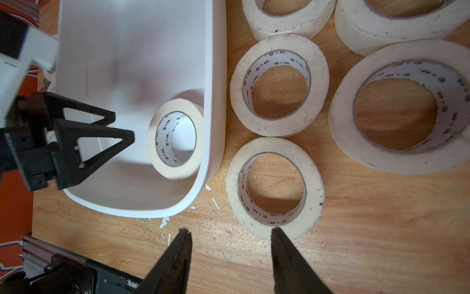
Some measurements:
**gripper axis vs the art tape roll at (296, 222): inside 4.4 centimeters? Yes or no?**
No.

**what is distance of the art tape roll at (296, 222) to the camera
Answer in a sentence.**
Measured from the camera, the art tape roll at (296, 222) is 18.3 centimeters away.

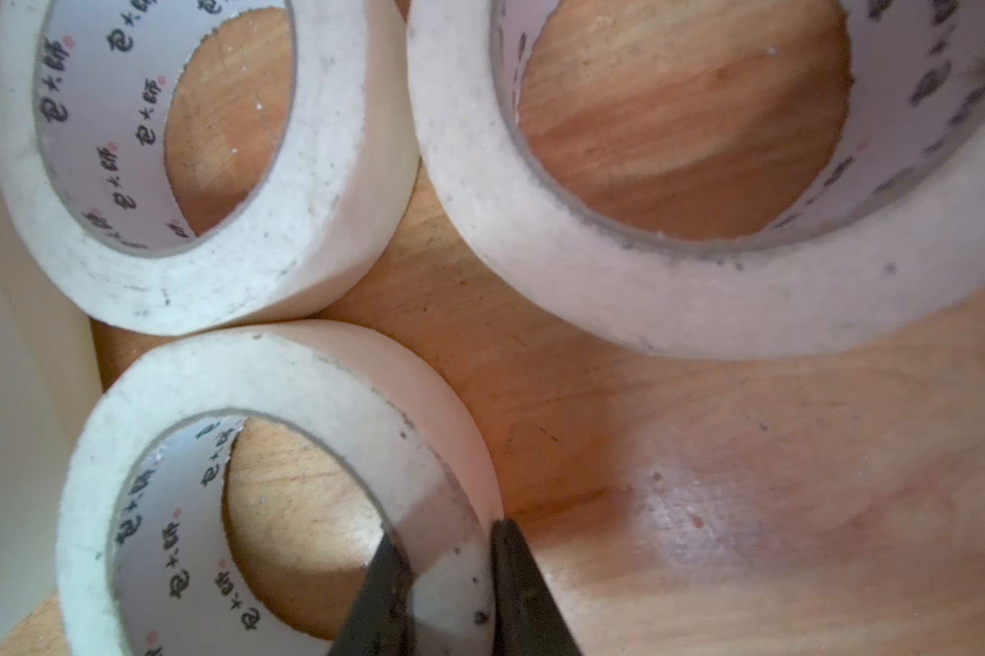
**what is distance of the art tape roll at (904, 228) to the camera
Answer in a sentence.**
Measured from the camera, the art tape roll at (904, 228) is 6.2 centimeters away.

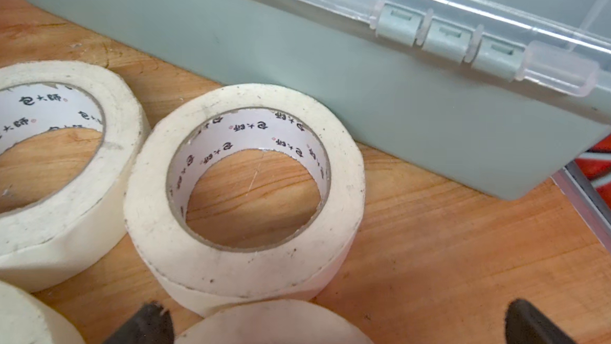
**what is distance of the art tape roll at (43, 242) to the camera
Answer in a sentence.**
Measured from the camera, the art tape roll at (43, 242) is 14.8 centimeters away.

